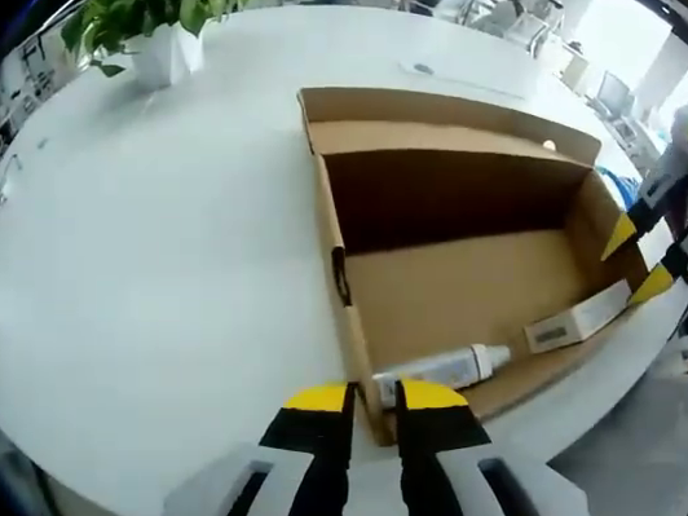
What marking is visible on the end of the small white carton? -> The end of the small white carton bears a dark, rectangular printed patch.
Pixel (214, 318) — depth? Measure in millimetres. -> 192 millimetres.
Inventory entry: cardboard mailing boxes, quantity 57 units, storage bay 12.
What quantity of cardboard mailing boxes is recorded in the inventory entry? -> The recorded quantity is 57 units.
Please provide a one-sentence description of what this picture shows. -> An open brown cardboard box containing a white bottle and a small white carton rests on a white table, with yellow-tipped grippers nearby and a potted plant in the background.
